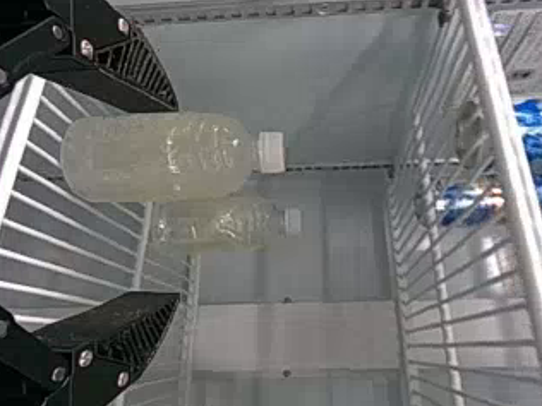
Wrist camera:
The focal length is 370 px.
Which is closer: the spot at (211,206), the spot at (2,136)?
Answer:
spot at (2,136)
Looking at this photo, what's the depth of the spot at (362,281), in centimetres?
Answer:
51.8
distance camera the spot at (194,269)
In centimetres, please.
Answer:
53.1
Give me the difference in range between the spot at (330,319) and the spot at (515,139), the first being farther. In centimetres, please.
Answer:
30.2
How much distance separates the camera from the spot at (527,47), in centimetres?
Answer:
31.2
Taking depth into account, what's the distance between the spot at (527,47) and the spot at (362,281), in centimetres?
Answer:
34.1
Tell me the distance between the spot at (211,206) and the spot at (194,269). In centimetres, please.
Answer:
17.5
